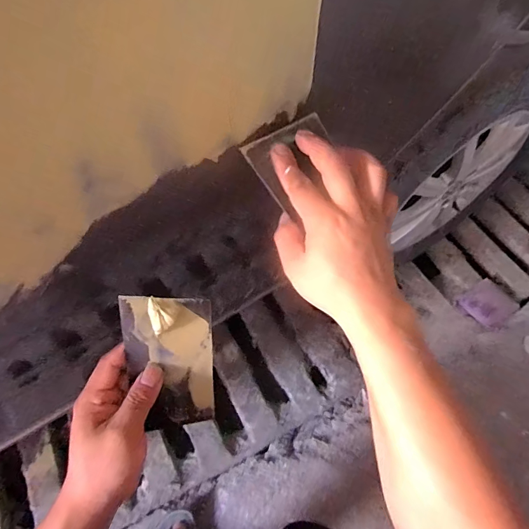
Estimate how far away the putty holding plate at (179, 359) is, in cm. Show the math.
Edges: (176, 298), (177, 423)
Actual span ~ 11.0 cm
Apparent span = sqrt((177 - 176)**2 + (423 - 298)**2) = 125 px
Focal length ~ 390 px
Depth = focal length * actual span / apparent span = 390 * 11.0 / 125 = 34.3 cm
